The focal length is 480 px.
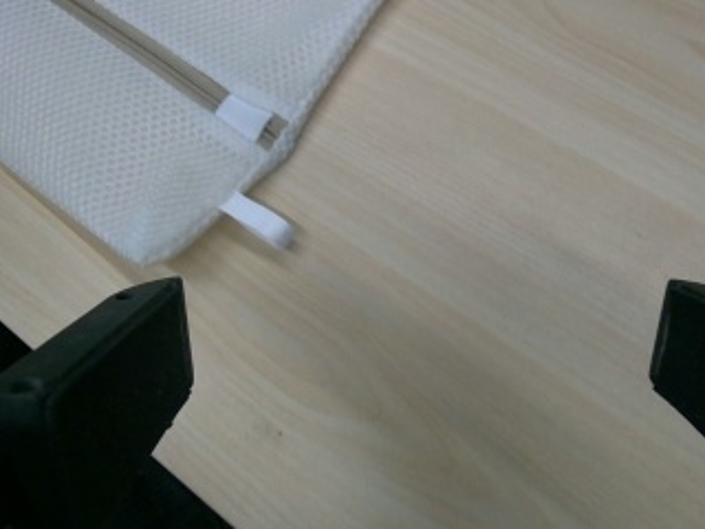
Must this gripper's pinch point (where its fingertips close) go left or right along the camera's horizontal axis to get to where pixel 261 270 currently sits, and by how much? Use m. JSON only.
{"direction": "left", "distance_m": 0.051}

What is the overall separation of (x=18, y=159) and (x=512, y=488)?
0.252 meters

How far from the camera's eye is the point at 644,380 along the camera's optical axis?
16.1 cm

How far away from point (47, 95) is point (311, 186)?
139 mm

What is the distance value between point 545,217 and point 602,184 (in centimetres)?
2.6

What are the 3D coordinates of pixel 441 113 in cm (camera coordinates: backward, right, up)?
(-20.0, 3.8, 6.4)

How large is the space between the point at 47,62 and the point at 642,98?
0.272 metres

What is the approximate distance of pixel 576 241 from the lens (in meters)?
0.177

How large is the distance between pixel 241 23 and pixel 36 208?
0.125 metres

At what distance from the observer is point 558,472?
6.24 inches

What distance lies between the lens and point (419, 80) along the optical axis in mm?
206

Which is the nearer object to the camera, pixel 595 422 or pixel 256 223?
pixel 595 422

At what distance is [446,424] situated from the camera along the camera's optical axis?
0.168 metres

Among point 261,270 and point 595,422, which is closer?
point 595,422

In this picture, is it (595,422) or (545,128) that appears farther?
(545,128)

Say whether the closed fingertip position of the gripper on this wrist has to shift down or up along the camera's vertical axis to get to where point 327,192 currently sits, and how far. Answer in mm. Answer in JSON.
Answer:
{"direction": "up", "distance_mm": 36}

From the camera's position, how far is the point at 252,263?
196 millimetres

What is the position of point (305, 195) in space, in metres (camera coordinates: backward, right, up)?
(-0.200, -0.019, 0.029)

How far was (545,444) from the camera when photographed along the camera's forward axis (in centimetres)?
16.1

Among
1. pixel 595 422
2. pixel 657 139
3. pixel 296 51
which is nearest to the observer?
pixel 595 422

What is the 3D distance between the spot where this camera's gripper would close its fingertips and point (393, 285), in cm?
7.3

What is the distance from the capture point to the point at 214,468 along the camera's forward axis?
17.8 cm

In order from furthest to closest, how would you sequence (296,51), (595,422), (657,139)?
(296,51), (657,139), (595,422)

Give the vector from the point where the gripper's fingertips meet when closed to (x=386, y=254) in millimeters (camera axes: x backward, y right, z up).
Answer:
(-76, -1, 10)

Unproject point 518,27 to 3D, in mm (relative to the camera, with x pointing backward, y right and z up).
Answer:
(-205, 73, 104)

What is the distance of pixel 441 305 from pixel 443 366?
2.3cm

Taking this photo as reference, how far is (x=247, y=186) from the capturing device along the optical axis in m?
0.205
